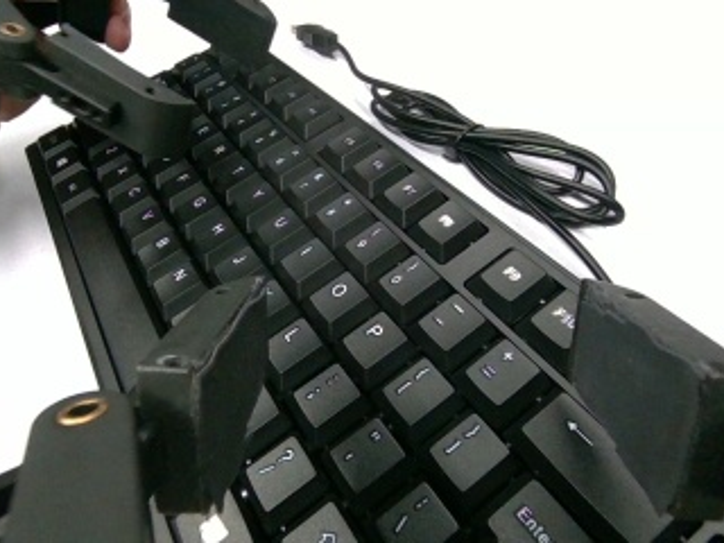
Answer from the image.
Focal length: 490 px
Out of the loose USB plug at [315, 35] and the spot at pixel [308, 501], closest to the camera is the spot at pixel [308, 501].
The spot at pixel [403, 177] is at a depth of 17.4 cm.
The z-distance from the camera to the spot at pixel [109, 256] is 18.1 cm.
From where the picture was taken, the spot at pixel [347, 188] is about 17.7 cm away.
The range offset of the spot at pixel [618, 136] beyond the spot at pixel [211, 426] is 12.8 cm.
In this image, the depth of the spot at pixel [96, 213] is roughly 19.8 cm.
